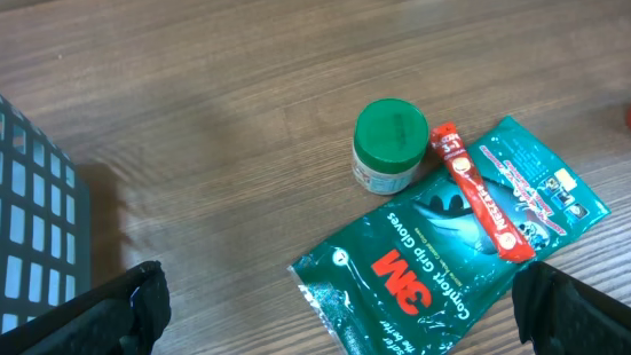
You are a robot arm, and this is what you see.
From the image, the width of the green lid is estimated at six centimetres.
